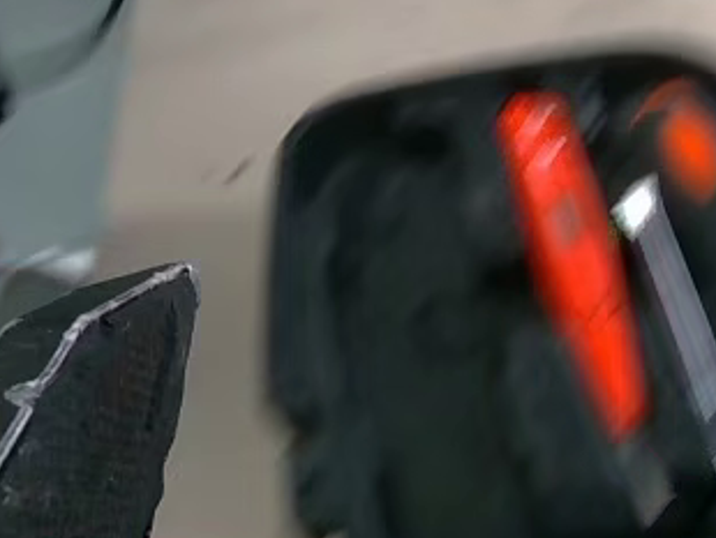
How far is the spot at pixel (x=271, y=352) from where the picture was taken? Roughly 21.3 centimeters.
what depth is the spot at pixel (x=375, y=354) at It's roughly 22.6 centimeters from the lens.
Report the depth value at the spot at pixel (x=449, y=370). It's roughly 22.3 centimeters from the lens.
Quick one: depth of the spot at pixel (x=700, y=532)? Close to 19.0 centimeters.
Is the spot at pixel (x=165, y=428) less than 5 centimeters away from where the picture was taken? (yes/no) no
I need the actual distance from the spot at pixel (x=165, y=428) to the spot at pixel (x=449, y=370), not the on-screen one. Estimated: 13.5 centimeters.
